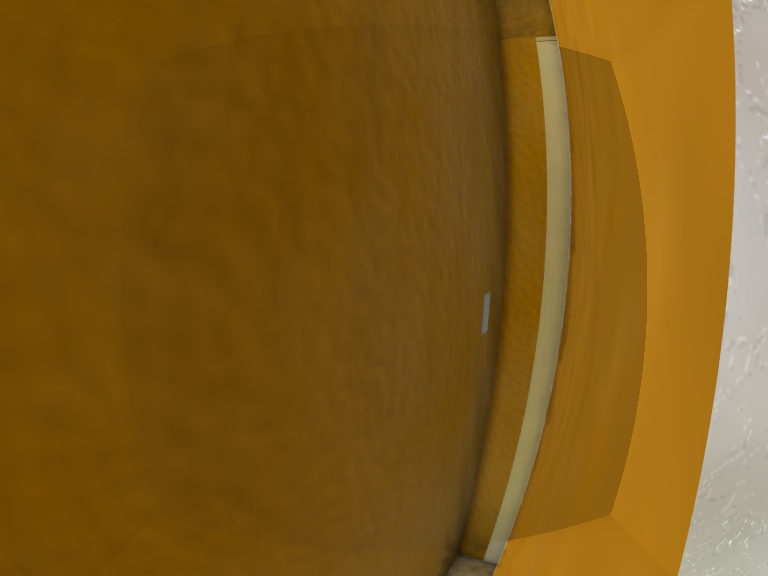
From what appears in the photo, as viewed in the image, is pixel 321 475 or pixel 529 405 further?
pixel 529 405

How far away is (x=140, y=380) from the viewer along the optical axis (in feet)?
0.497

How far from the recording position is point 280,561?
0.825ft

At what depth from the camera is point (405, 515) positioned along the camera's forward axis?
527 mm

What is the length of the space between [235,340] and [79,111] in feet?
0.571

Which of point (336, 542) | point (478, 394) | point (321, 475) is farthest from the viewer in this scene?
point (478, 394)

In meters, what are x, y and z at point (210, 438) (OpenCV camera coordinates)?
(-0.120, 0.104, 0.194)

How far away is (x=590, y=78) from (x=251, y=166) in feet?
0.670

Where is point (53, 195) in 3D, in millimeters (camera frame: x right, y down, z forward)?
(-158, -44, 100)

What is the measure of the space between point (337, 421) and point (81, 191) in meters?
0.297

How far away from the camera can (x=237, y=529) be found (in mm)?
209

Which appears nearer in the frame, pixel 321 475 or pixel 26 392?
pixel 26 392

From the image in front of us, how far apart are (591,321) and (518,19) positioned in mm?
1269

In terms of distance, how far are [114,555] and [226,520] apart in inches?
3.92

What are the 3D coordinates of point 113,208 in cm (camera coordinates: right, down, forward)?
(-14.0, -4.1, 13.1)

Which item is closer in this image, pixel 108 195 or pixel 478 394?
pixel 108 195

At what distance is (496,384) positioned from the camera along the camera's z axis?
107.0 centimetres

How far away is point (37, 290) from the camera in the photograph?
98 mm

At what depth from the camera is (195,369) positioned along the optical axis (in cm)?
18.5

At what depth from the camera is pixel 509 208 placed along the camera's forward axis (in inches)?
38.51

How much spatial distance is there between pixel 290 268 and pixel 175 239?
9.8 centimetres

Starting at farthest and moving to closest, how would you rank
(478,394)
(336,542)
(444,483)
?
1. (478,394)
2. (444,483)
3. (336,542)

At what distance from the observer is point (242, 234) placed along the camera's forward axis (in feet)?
0.686
